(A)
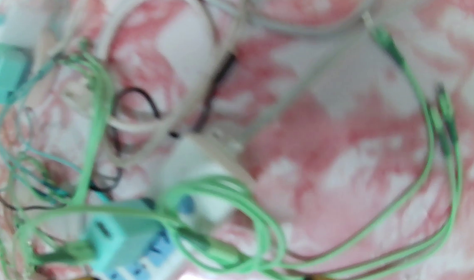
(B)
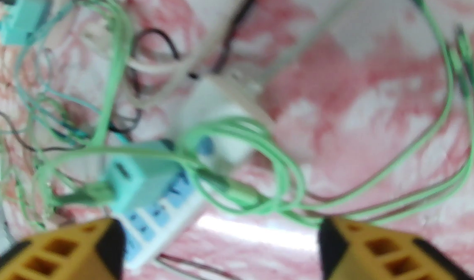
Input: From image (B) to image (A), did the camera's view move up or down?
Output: up
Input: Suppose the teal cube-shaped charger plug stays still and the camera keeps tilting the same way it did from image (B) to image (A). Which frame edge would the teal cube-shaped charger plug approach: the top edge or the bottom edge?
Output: the bottom edge
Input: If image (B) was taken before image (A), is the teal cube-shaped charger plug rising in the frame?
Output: no
